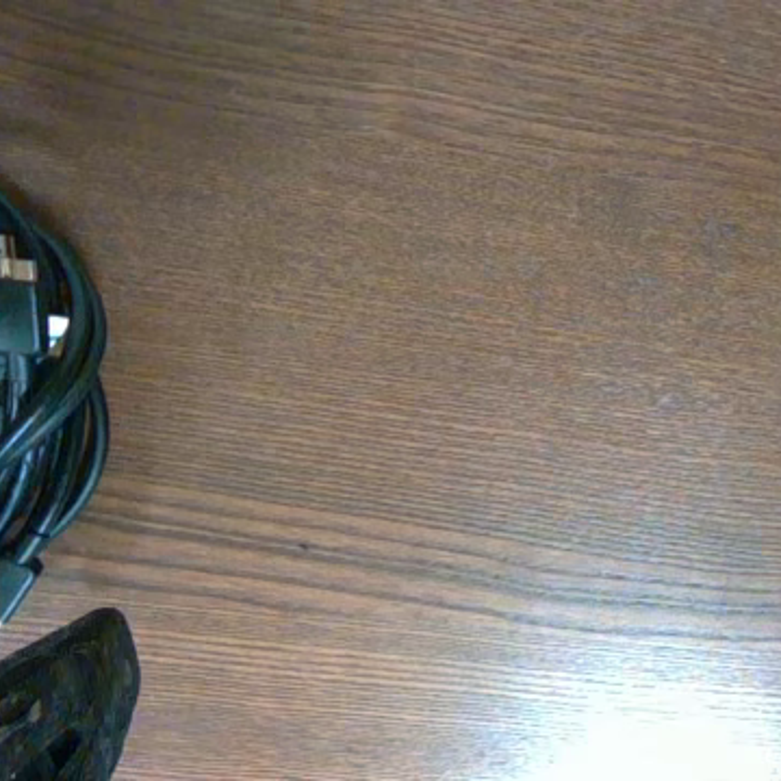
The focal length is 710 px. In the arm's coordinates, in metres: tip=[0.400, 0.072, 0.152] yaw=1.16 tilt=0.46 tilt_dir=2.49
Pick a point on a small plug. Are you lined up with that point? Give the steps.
Small plug: pixel (3, 582)
Spot straight below the gripper: (425, 493)
Error right in the picture ≈ -0.134 m
Error up in the picture ≈ -0.026 m
Picture right, in the arm's axes = (cos(yaw), sin(yaw)) = (cos(1.16), sin(1.16)) = (0.399, 0.917)
Picture up, in the arm's axes = (-sin(yaw), cos(yaw)) = (-0.917, 0.399)
Move = error right · picture right + error up · picture up = -0.134 · (0.399, 0.917) + (-0.026) · (-0.917, 0.399) = (-0.030, -0.133) m
New position = tip + move = (0.400, 0.072) + (-0.030, -0.133) = (0.370, -0.061) m
Length of the move = √((-0.030)² + (-0.133)²) = 0.136 m
Lined up (within 0.02 m)? 0.136 ≥ 0.02, so no
